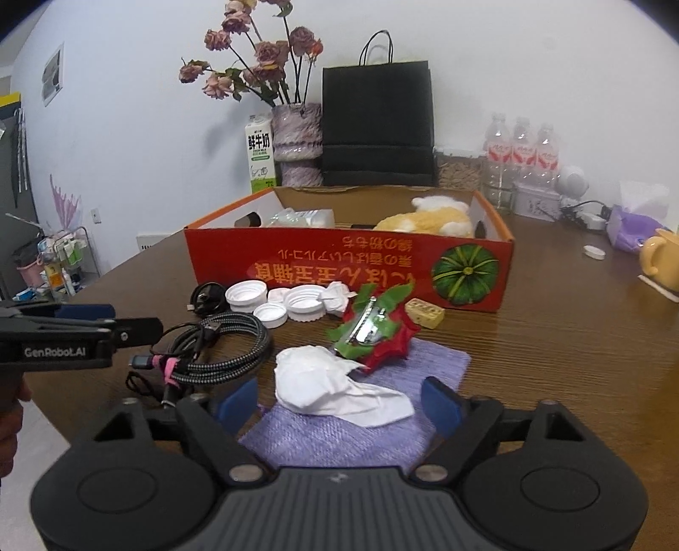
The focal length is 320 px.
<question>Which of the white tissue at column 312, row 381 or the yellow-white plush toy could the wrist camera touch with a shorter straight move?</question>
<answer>The white tissue.</answer>
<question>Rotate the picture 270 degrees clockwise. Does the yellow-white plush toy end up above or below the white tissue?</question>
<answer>Above.</answer>
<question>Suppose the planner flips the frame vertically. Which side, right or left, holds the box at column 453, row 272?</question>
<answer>Right.</answer>
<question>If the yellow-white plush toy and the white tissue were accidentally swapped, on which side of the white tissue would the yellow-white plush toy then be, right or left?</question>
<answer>Left.</answer>
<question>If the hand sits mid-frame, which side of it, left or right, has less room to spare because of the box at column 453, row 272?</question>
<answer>Right.</answer>
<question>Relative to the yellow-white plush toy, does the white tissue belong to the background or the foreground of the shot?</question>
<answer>The foreground.</answer>
